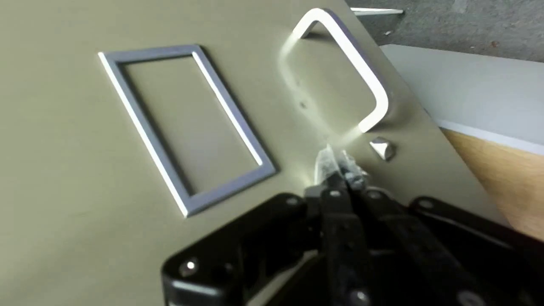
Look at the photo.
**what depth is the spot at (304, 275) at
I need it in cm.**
8.7 cm

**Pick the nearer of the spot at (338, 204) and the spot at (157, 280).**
the spot at (157, 280)

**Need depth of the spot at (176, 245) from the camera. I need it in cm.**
15.6 cm

